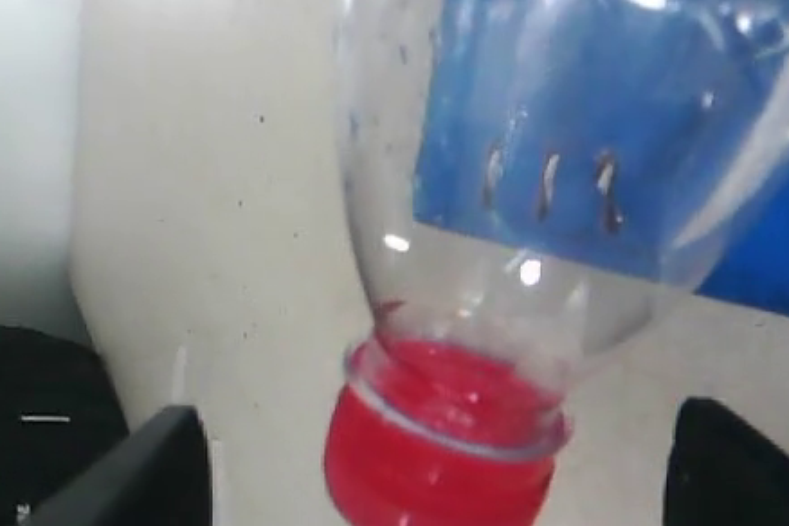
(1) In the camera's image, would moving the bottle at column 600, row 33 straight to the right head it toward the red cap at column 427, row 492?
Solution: no
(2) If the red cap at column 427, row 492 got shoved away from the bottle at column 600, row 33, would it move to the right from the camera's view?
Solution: no
